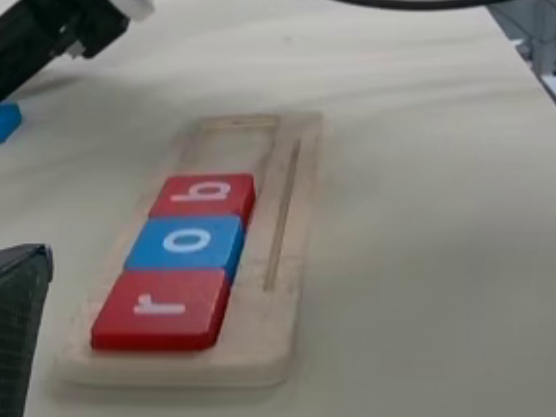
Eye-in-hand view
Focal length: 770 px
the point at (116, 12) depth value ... 0.37 m
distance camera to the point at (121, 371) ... 0.19 m
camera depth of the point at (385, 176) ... 0.28 m
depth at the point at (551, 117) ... 0.31 m
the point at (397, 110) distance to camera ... 0.33 m
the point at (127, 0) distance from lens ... 0.36 m
